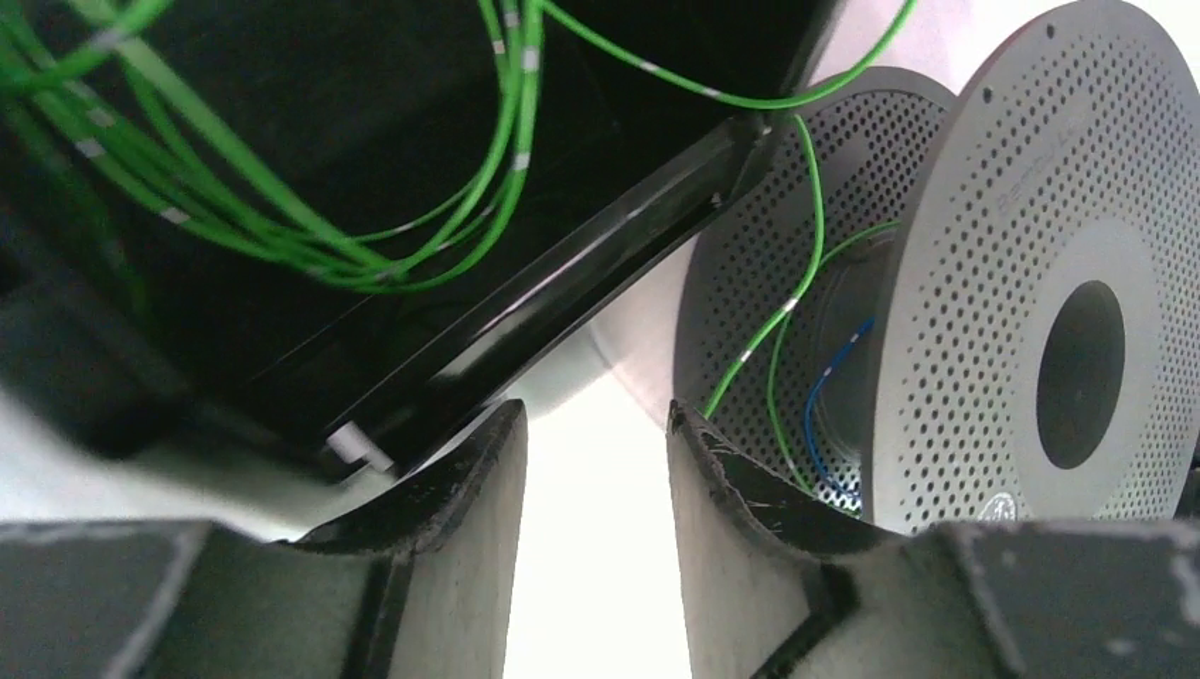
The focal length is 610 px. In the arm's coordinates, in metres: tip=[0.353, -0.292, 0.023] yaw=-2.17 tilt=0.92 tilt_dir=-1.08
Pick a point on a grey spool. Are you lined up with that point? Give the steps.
Grey spool: pixel (1039, 425)
Spot straight below the gripper: (570, 404)
Error right in the image ≈ 0.116 m
Error up in the image ≈ -0.009 m
Image right, in the arm's axes = (cos(yaw), sin(yaw)) = (cos(-2.17), sin(-2.17)) = (-0.564, -0.826)
Image up, in the arm's axes = (-sin(yaw), cos(yaw)) = (0.826, -0.564)
Move = error right × image right + error up × image up = 0.116 × (-0.564, -0.826) + (-0.009) × (0.826, -0.564) = (-0.073, -0.091) m
Target = tip + move = (0.353, -0.292) + (-0.073, -0.091) = (0.280, -0.383) m
Length of the move = √((-0.073)² + (-0.091)²) = 0.117 m
Lined up (within 0.02 m)? 0.117 ≥ 0.02, so no
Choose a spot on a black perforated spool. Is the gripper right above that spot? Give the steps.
Black perforated spool: pixel (872, 126)
Spot straight below the gripper: (570, 404)
Error right in the image ≈ 0.116 m
Error up in the image ≈ 0.085 m
Image right, in the arm's axes = (cos(yaw), sin(yaw)) = (cos(-2.17), sin(-2.17)) = (-0.564, -0.826)
Image up, in the arm's axes = (-sin(yaw), cos(yaw)) = (0.826, -0.564)
Move = error right × image right + error up × image up = 0.116 × (-0.564, -0.826) + 0.085 × (0.826, -0.564) = (0.005, -0.144) m
Target = tip + move = (0.353, -0.292) + (0.005, -0.144) = (0.358, -0.436) m
Length of the move = √(0.005² + (-0.144)²) = 0.144 m
Lined up (within 0.02 m)? 0.144 ≥ 0.02, so no
